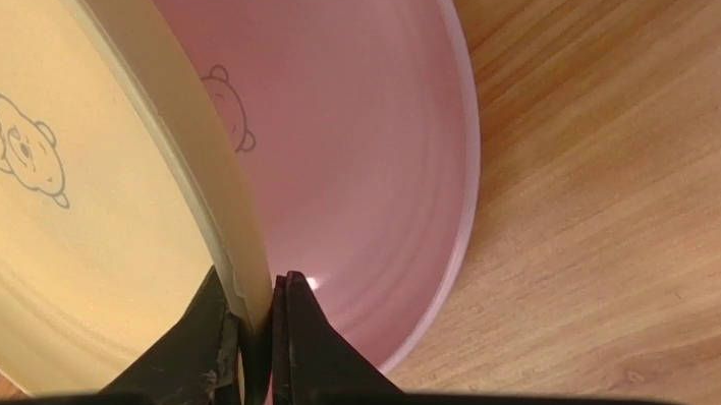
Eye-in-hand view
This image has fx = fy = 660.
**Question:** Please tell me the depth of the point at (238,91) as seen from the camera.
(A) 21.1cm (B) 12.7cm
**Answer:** (A)

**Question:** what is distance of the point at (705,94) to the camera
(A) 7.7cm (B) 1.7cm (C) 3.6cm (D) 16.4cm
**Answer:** (D)

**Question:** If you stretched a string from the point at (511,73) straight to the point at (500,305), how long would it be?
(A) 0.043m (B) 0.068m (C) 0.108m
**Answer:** (B)

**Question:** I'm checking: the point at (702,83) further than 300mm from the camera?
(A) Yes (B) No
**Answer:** (B)

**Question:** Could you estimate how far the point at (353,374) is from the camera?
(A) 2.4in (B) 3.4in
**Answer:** (B)

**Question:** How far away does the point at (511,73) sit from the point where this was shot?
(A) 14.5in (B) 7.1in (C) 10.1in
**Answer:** (B)

